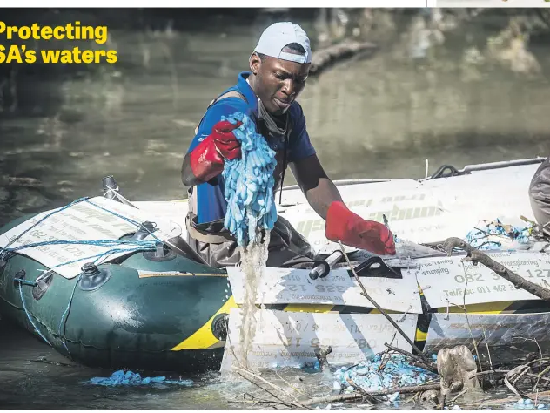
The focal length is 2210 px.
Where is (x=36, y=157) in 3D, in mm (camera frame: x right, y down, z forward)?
(-2426, -501, 22568)

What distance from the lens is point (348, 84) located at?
28201 millimetres

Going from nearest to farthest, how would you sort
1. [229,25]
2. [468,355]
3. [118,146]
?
[468,355]
[118,146]
[229,25]

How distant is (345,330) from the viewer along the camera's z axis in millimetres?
12546

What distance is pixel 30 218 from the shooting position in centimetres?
1474

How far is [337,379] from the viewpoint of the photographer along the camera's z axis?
1233 centimetres

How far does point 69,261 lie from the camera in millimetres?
13081

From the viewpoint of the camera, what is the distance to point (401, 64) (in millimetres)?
28996

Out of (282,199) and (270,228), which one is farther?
(282,199)

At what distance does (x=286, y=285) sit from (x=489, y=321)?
134cm

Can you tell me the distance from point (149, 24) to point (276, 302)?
1869 centimetres

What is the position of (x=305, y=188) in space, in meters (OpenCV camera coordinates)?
(0.18, -0.11, 13.54)

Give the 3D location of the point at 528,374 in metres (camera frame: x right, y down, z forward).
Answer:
(1.36, 0.90, 11.88)

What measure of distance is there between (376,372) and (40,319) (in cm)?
208

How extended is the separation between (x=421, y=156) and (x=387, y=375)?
12146 millimetres

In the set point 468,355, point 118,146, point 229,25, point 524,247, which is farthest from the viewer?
point 229,25

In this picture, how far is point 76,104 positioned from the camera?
26.4 meters

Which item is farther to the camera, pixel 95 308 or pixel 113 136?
pixel 113 136

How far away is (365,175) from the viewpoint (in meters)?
22.9

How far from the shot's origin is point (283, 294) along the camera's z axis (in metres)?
12.4

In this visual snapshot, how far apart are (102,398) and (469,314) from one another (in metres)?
2.31

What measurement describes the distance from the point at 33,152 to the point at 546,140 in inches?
250

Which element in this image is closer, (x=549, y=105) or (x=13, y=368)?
(x=13, y=368)
